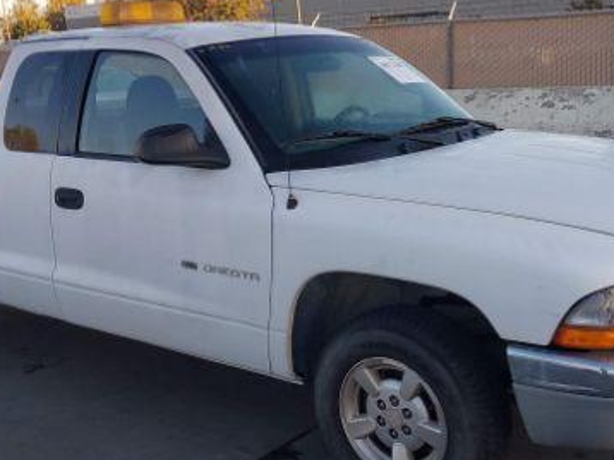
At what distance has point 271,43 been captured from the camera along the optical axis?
4.54 meters

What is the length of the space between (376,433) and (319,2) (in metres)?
40.5

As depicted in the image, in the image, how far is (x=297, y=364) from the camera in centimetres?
392

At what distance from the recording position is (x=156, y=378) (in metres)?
5.30

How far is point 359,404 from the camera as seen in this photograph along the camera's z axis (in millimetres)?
3743

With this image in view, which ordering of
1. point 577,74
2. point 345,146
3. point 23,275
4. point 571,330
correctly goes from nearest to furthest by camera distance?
point 571,330, point 345,146, point 23,275, point 577,74

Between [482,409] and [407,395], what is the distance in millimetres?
325

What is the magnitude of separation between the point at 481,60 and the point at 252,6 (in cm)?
1842

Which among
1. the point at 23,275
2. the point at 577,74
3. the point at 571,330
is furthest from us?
the point at 577,74

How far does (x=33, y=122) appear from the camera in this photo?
193 inches

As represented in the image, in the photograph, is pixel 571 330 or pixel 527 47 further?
pixel 527 47

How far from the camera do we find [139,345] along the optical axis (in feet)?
19.4

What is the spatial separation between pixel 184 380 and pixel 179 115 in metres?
1.67

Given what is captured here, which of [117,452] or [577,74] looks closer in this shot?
[117,452]

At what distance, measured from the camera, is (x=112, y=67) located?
461cm

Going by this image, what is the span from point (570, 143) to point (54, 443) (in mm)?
2767

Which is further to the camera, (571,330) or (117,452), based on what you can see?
(117,452)

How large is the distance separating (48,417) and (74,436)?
1.03 feet

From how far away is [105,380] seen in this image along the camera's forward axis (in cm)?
532

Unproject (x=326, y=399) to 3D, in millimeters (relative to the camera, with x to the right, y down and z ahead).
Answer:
(78, 663, 3720)

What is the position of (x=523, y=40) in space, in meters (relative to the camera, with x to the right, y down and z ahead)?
(4.11, -3.59, 18.04)

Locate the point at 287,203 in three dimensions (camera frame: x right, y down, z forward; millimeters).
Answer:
(-77, -104, 3744)

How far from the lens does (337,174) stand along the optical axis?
148 inches
